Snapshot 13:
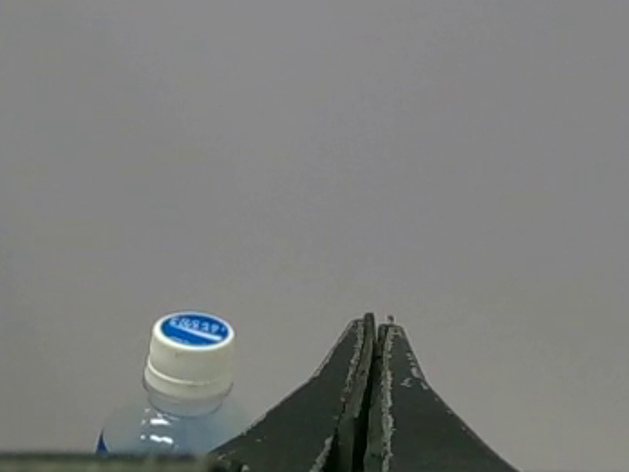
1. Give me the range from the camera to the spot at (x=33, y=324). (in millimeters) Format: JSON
{"answer_mm": 496}
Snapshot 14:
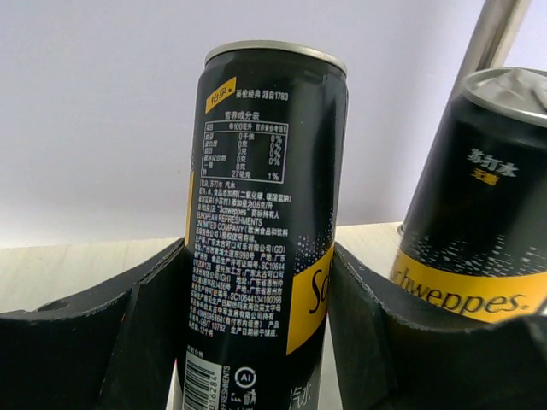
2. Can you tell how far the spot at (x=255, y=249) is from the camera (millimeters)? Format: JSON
{"answer_mm": 102}
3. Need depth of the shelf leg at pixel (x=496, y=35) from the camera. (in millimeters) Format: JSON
{"answer_mm": 204}
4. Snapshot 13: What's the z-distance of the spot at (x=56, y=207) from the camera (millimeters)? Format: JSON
{"answer_mm": 468}
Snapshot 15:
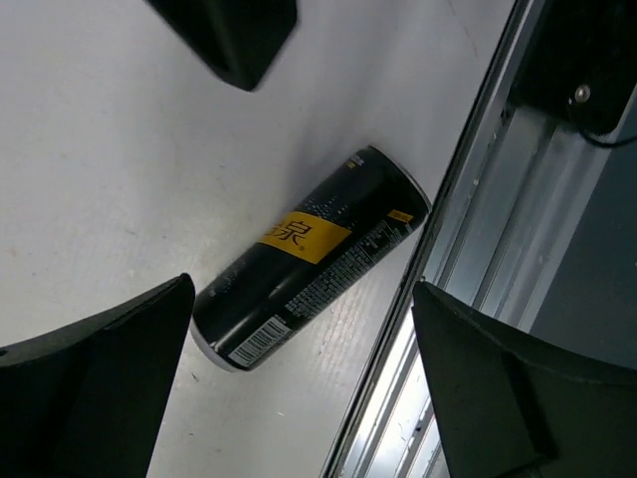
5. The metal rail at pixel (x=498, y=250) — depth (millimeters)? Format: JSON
{"answer_mm": 263}
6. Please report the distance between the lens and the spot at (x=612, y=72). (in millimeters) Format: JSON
{"answer_mm": 231}
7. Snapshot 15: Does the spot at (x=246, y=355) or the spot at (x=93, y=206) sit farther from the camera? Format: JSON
{"answer": "spot at (x=93, y=206)"}
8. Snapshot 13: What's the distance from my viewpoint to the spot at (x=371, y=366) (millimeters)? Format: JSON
{"answer_mm": 115}
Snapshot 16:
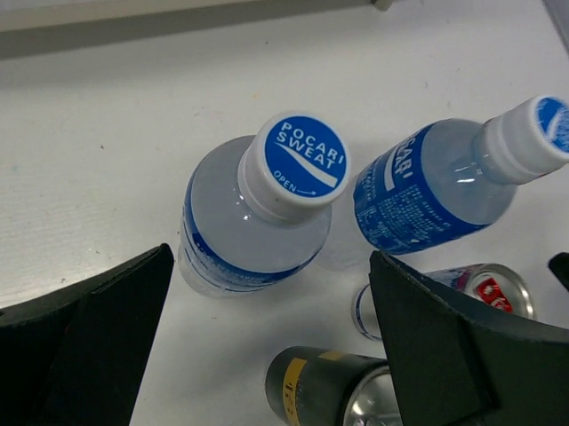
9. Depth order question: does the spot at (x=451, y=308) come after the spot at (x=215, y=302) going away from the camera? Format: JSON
{"answer": false}
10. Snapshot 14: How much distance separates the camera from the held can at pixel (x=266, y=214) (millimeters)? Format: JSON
{"answer_mm": 102}
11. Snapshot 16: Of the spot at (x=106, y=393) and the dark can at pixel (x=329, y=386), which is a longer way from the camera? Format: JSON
{"answer": "dark can at pixel (x=329, y=386)"}
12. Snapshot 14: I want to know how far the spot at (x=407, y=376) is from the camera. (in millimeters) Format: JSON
{"answer_mm": 61}
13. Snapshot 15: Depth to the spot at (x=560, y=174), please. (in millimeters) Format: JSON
{"answer_mm": 256}
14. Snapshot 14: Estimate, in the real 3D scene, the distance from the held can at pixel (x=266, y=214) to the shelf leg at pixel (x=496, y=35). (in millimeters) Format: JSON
{"answer_mm": 205}
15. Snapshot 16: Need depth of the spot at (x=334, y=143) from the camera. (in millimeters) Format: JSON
{"answer_mm": 101}
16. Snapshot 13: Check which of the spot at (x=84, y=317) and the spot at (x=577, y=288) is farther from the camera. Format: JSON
{"answer": "spot at (x=84, y=317)"}
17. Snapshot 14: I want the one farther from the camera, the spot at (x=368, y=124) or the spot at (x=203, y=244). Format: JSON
{"answer": "spot at (x=368, y=124)"}
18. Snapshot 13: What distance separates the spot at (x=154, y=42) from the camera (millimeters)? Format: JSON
{"answer_mm": 426}
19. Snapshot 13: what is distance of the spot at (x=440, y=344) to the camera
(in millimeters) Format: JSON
{"answer_mm": 440}
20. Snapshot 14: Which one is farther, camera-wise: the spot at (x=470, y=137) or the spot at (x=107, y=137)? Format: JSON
{"answer": "spot at (x=107, y=137)"}
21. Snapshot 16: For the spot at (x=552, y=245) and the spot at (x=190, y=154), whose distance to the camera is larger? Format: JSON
{"answer": "spot at (x=552, y=245)"}
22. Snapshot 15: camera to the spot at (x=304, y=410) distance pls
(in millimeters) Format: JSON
{"answer_mm": 278}
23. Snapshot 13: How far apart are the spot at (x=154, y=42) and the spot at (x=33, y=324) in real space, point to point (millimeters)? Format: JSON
{"answer_mm": 207}
